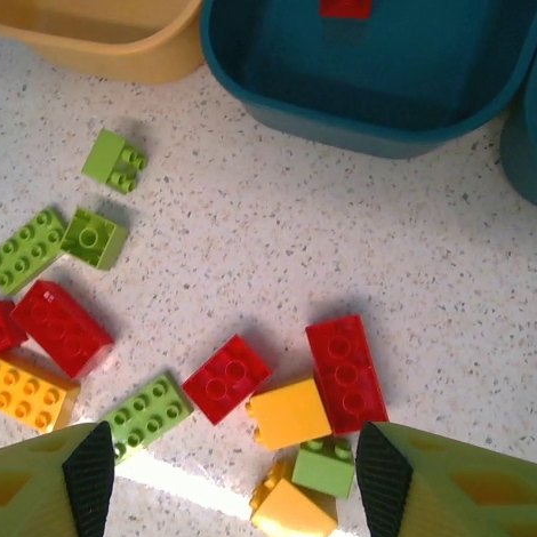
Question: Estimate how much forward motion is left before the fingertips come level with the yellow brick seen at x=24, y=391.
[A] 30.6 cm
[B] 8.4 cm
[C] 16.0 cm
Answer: C

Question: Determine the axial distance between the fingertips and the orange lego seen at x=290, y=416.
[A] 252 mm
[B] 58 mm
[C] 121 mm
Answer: C

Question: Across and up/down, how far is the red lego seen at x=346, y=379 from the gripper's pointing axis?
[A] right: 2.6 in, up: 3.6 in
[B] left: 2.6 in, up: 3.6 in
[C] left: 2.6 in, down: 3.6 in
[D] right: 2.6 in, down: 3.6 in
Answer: D

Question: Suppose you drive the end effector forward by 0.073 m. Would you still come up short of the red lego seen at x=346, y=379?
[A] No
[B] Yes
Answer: B

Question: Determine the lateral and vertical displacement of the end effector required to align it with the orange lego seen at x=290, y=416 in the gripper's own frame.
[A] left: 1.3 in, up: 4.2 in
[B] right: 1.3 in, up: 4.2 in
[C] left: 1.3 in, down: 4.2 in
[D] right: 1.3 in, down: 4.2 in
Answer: D

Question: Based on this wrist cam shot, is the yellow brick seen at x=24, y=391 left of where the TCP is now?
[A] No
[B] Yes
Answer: B

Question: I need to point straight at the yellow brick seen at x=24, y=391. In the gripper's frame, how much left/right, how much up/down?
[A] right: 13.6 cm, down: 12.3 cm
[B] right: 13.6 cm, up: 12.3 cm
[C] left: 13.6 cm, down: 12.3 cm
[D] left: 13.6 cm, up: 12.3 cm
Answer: C

